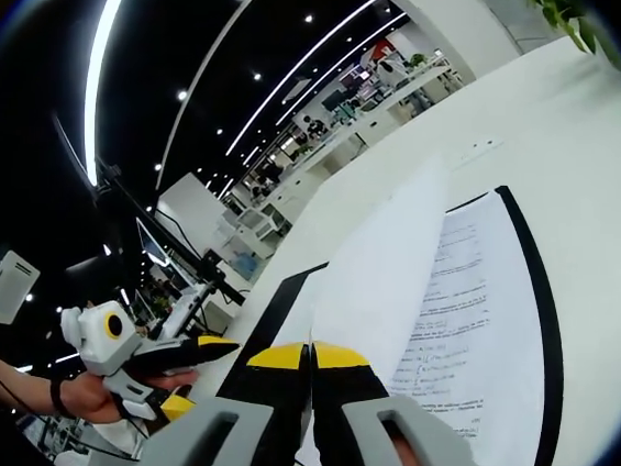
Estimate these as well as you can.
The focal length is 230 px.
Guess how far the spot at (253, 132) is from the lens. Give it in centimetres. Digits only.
547.0
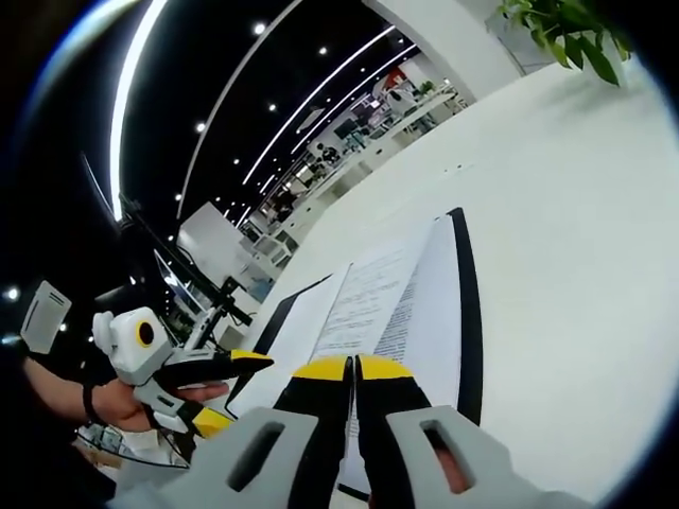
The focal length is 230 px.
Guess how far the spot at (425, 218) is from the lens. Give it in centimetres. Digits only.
32.0
